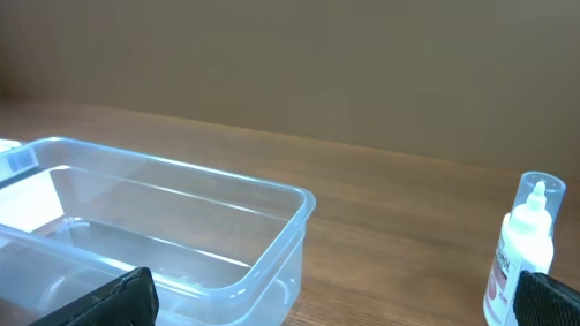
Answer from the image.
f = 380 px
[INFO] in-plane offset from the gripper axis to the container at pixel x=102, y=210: 27 centimeters to the left / 16 centimeters down
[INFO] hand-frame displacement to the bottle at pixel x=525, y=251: 13 centimeters to the right / 11 centimeters down / 14 centimeters forward
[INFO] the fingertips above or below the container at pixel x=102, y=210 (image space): below
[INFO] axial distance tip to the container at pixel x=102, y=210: 27 centimeters
